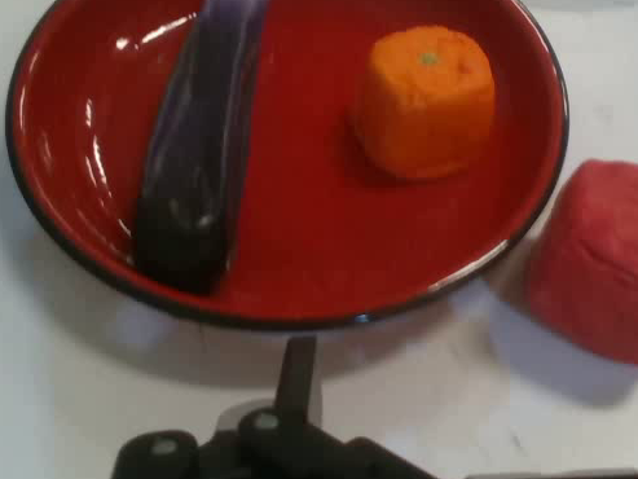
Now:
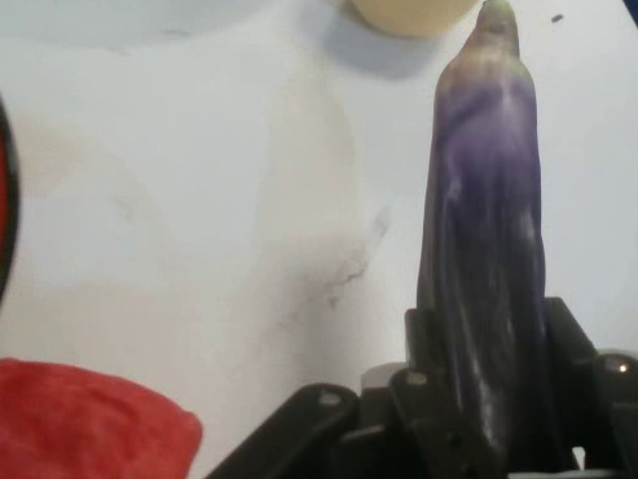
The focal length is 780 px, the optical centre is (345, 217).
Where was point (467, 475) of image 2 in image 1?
on the gripper
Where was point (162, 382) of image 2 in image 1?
out of view
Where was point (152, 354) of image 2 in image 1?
hidden
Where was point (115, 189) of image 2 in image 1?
[593, 101]
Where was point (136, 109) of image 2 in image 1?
[600, 51]
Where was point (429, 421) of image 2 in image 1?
on the gripper
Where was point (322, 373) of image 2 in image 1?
out of view
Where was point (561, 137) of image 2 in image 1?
out of view
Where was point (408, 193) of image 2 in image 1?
out of view
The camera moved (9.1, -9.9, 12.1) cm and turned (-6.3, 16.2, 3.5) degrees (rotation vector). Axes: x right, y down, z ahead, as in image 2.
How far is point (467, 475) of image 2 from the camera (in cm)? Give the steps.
In image 1: it moves with the camera, so can't triangulate
Estimated depth ≈ 10.3 cm
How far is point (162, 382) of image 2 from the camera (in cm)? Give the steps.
In image 1: out of view, so can't triangulate
Estimated depth ≈ 26.1 cm
